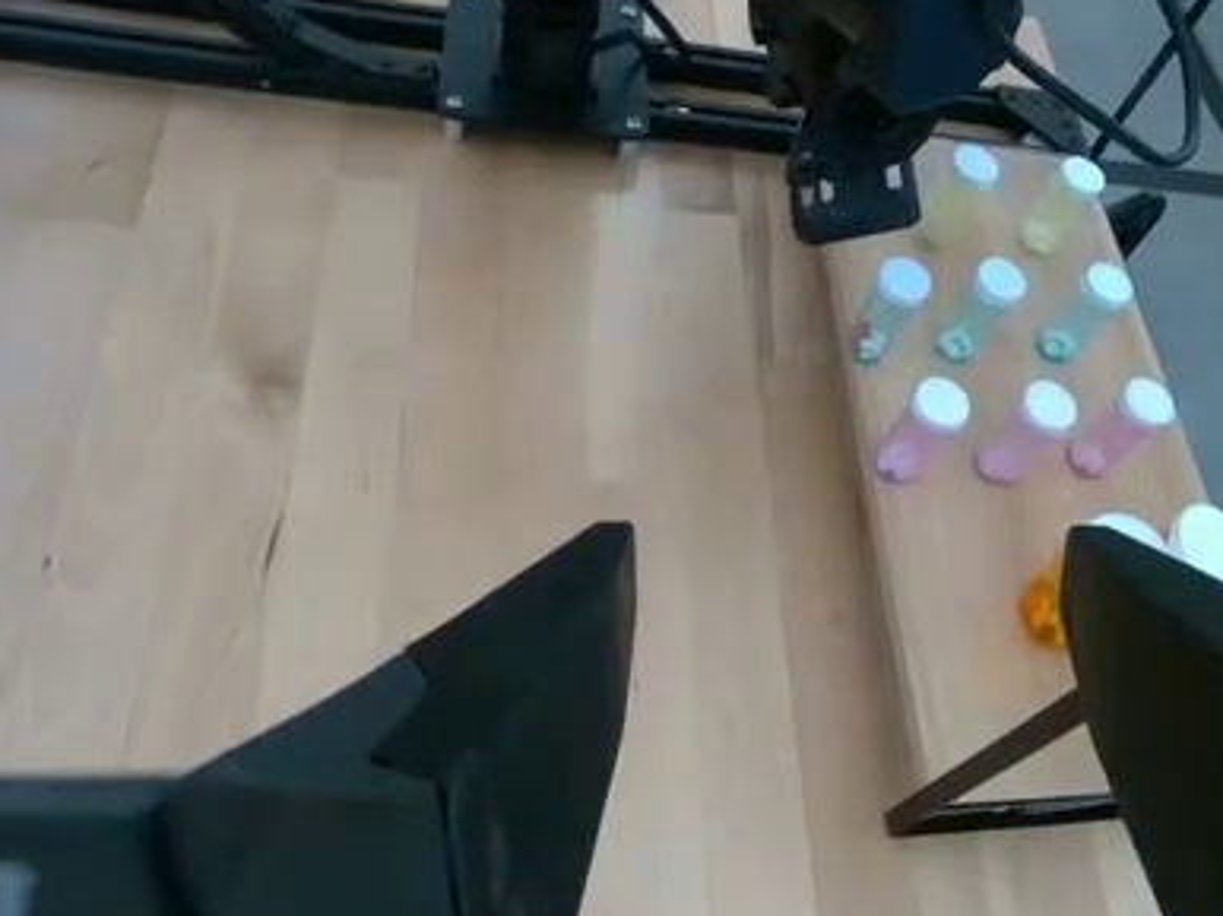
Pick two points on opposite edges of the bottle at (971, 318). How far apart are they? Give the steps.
True size ≈ 6.6 cm
Edges: (942, 356), (1015, 264)
Size in the image = √((1015 - 942)² + (356 - 264)²) = 117 px
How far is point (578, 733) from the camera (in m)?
0.08
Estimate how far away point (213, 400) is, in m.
0.50
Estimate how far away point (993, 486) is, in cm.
53.0
